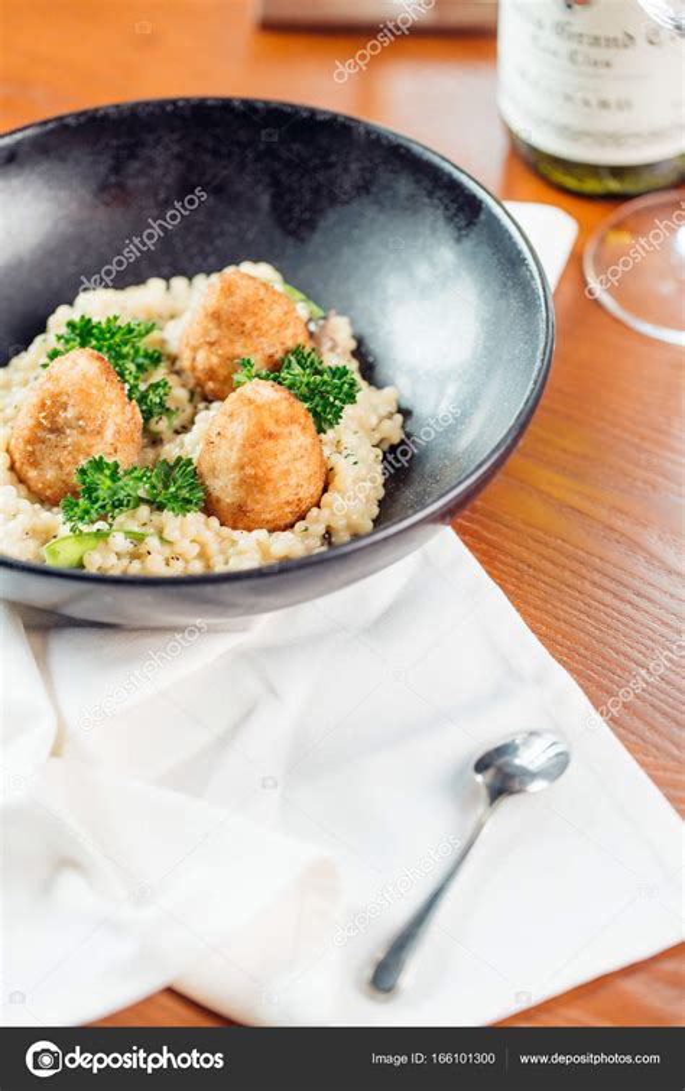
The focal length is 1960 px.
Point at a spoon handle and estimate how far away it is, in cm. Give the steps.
Position in the image: (418, 924)
Edges: (373, 994), (496, 799)
Span in pixels = sqrt((496 - 373)^2 + (994 - 799)^2) = 231 px
Real span ≈ 7.8 cm
Distance from the camera = focal length * real span / span in pixels = 1960 * 7.8 / 231 = 66.2 cm
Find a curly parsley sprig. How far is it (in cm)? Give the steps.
Position in the image: (132, 490)
Edges: (62, 500), (200, 481)
Span in pixels = sqrt((200 - 62)^2 + (500 - 481)^2) = 139 px
Real span ≈ 5.4 cm
Distance from the camera = focal length * real span / span in pixels = 1960 * 5.4 / 139 = 76.1 cm
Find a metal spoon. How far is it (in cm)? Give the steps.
Position in the image: (497, 783)
Edges: (370, 992), (546, 731)
Span in pixels = sqrt((546 - 370)^2 + (992 - 731)^2) = 315 px
Real span ≈ 11.4 cm
Distance from the camera = focal length * real span / span in pixels = 1960 * 11.4 / 315 = 70.9 cm
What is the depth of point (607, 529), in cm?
83.5
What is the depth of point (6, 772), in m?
0.70
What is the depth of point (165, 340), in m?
0.87
